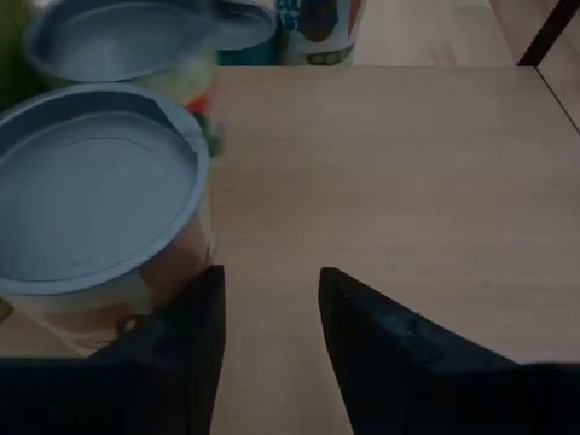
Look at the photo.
**The low teal can near 248,24 — how far ahead of the fingertips along the approach axis?**
0.199 metres

**If I want the fingers aimed exactly at the low teal can near 248,24, how do I shift them without going forward?**
left: 0.008 metres, up: 0.091 metres

